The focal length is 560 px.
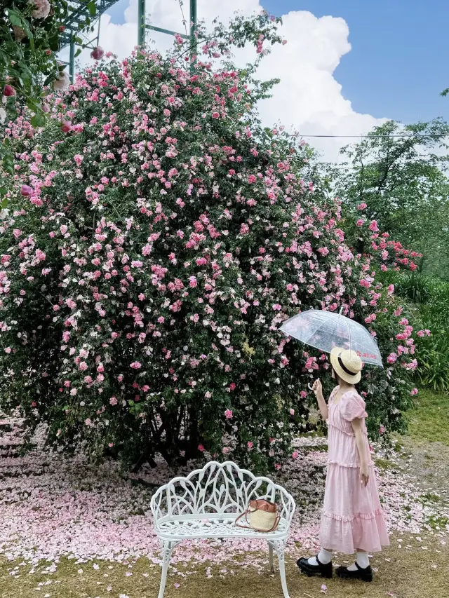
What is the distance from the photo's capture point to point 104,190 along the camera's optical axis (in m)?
4.79

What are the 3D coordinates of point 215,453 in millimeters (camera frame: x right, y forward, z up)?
(-71, 4559, -1252)

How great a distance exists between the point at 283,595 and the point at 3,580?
1806 millimetres

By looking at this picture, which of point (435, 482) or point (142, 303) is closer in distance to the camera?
point (142, 303)

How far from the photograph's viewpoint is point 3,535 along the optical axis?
4.36 meters

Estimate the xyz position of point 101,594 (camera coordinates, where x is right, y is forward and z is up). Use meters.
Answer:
(-0.76, 3.49, -1.83)

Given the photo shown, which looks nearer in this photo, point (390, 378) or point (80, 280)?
point (80, 280)

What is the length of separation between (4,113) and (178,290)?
97.6 inches

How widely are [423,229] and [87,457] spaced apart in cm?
1006

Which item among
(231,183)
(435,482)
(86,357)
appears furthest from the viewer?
(435,482)

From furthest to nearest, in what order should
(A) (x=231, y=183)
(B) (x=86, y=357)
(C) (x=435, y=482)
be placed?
(C) (x=435, y=482) → (A) (x=231, y=183) → (B) (x=86, y=357)

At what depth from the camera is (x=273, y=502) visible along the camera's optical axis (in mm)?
3814

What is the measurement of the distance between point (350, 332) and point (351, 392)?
0.46m

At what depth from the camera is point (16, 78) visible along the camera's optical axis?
2498 mm

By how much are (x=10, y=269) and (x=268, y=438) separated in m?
2.67

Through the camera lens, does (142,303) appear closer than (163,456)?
Yes

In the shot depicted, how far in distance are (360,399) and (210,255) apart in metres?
1.65

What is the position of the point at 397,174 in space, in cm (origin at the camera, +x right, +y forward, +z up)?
(402, 1312, 290)

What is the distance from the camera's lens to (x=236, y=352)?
175 inches

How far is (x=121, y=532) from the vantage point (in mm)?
4410

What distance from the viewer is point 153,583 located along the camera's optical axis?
3.64m

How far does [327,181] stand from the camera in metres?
5.99

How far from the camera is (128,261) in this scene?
441cm
